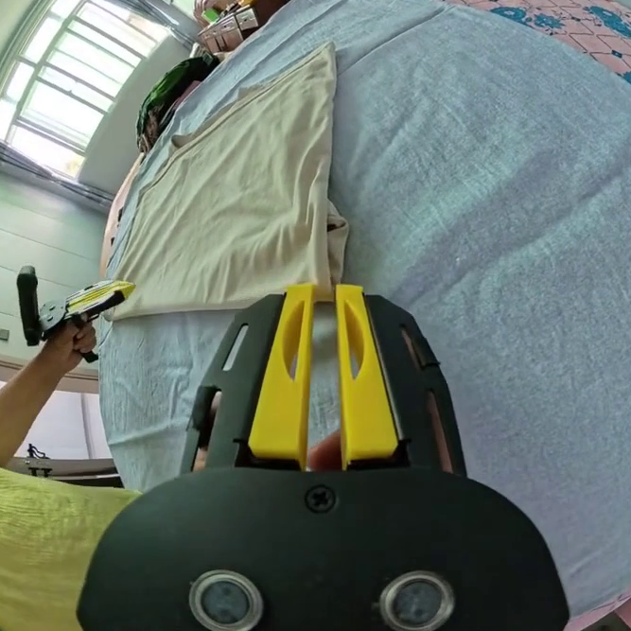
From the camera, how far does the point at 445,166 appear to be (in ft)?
0.505

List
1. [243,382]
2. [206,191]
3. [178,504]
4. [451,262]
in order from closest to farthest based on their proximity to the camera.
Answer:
[178,504], [243,382], [451,262], [206,191]

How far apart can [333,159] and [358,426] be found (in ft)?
0.740

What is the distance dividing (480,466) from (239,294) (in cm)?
22.6

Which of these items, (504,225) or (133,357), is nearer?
(504,225)

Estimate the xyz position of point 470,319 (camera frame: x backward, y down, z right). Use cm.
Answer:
(-13.4, 0.3, 8.8)

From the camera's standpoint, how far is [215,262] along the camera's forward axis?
27.0cm

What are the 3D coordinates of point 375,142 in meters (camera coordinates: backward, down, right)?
(-0.191, -0.147, 0.050)

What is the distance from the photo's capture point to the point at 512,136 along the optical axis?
4.91 inches

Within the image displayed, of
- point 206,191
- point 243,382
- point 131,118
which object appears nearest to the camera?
point 243,382

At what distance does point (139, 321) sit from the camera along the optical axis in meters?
0.407

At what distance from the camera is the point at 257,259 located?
228 mm

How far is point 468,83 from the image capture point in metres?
0.145

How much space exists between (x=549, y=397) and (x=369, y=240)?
0.152 m

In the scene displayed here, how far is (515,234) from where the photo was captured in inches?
4.84

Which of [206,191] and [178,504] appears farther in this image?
[206,191]

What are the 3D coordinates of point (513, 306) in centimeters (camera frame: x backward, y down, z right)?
(-12.1, -0.4, 10.9)

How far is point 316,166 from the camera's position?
0.209m

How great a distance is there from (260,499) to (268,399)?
0.029 m

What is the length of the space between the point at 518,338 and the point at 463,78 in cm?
22.2

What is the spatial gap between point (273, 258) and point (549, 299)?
20.0 cm

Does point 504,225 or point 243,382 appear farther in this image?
point 504,225

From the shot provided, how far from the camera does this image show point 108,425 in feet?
1.575
